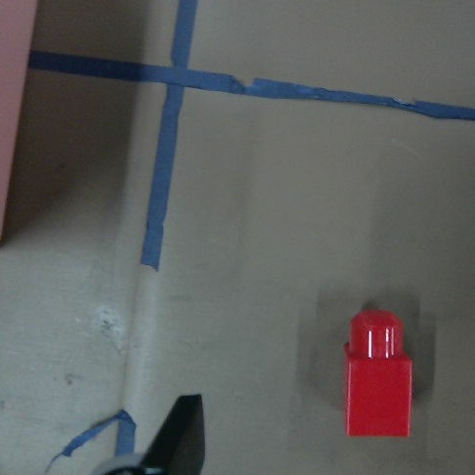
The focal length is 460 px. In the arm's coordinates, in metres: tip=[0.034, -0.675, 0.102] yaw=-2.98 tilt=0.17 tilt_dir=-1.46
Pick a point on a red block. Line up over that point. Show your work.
Red block: pixel (378, 395)
Where the gripper would land: (327, 353)
Error right in the picture ~ 0.022 m
Error up in the picture ~ -0.015 m
Picture right, in the arm's axes = (cos(yaw), sin(yaw)) = (cos(-2.98), sin(-2.98)) = (-0.987, -0.161)
Picture up, in the arm's axes = (-sin(yaw), cos(yaw)) = (0.161, -0.987)
Move = error right * picture right + error up * picture up = 0.022 * (-0.987, -0.161) + (-0.015) * (0.161, -0.987) = (-0.024, 0.011) m
Goal = tip + move = (0.034, -0.675) + (-0.024, 0.011) = (0.010, -0.664) m
Distance to move = sqrt((-0.024)**2 + 0.011**2) = 0.026 m
Lined up before moving (within 0.02 m)? 0.026 >= 0.02, so no
